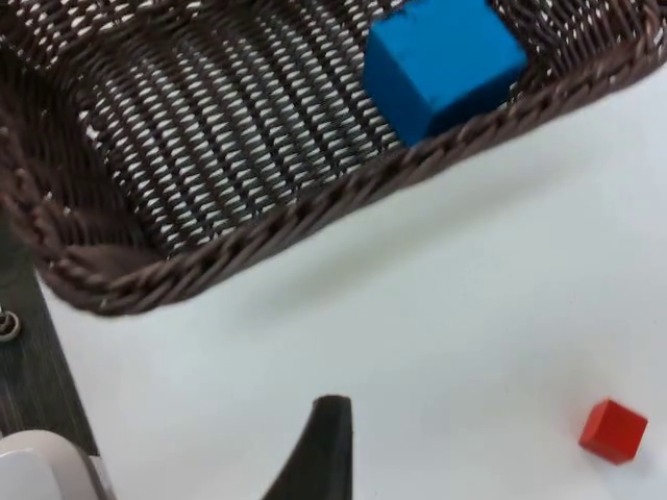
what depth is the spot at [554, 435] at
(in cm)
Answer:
About 43.1 cm.
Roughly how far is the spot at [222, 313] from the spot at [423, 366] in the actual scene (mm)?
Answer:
About 151 mm.
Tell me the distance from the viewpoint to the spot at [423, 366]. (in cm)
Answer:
About 45.1 cm.
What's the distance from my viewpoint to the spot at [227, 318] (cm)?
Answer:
About 46.6 cm.
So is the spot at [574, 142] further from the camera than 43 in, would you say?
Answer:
Nope.
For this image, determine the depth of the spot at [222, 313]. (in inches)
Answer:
About 18.4 in.
